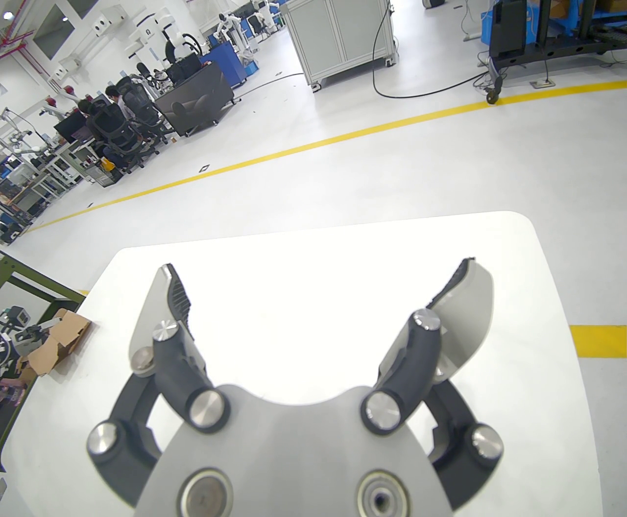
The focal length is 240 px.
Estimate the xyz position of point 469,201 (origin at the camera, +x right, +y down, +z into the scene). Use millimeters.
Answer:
(757, -210, 1034)

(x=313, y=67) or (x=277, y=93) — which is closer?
(x=313, y=67)

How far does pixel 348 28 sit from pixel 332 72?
367 millimetres

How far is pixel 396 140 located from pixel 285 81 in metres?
2.44

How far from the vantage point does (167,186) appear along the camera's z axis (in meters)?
2.44

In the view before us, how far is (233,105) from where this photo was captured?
10.910ft

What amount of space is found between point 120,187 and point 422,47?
408.2cm

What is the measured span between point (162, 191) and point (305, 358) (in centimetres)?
265.9

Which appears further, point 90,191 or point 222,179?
point 90,191

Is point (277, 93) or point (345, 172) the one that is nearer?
point (345, 172)

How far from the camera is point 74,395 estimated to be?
44.0 centimetres

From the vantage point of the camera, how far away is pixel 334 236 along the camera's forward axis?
0.42m

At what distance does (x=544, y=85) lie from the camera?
1.30 metres

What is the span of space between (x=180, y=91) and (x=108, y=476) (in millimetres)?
3606

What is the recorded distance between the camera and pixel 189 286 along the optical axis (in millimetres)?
499

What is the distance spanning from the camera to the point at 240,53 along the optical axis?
3710mm

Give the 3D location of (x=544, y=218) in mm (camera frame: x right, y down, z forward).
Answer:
(959, -118, 856)

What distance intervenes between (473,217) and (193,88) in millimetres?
3435

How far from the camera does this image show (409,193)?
1.20m

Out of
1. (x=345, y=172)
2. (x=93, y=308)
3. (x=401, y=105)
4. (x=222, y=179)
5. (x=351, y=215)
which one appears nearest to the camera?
(x=93, y=308)

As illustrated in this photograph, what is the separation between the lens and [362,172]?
56.91 inches

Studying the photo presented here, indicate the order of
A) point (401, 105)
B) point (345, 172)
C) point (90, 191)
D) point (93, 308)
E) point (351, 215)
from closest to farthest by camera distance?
point (93, 308) < point (351, 215) < point (345, 172) < point (401, 105) < point (90, 191)

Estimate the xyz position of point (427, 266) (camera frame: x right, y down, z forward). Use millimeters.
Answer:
(172, 26, 321)
